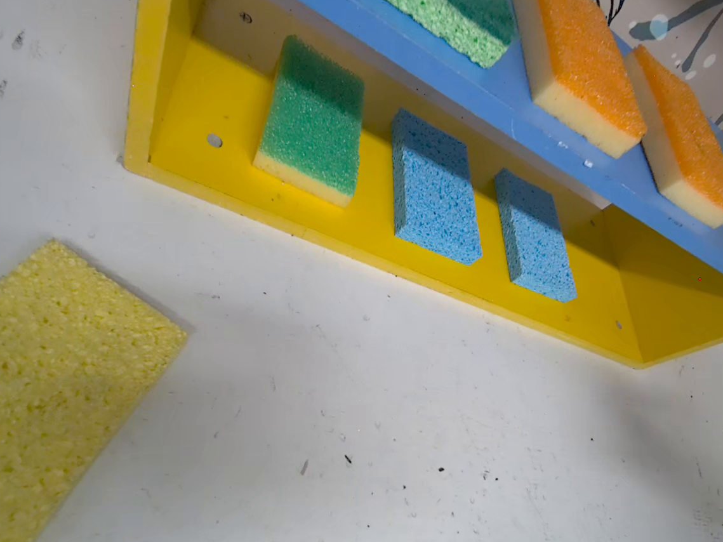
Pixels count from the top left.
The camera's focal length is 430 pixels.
- Which way, right or left in the image, would the orange sponge located at (694, 178) be shoved if the green sponge located at (313, 128) were pushed straight into it?
= right
- From the camera's angle, does the orange sponge located at (694, 178) head right if it's pushed at the green sponge located at (313, 128)?
= no
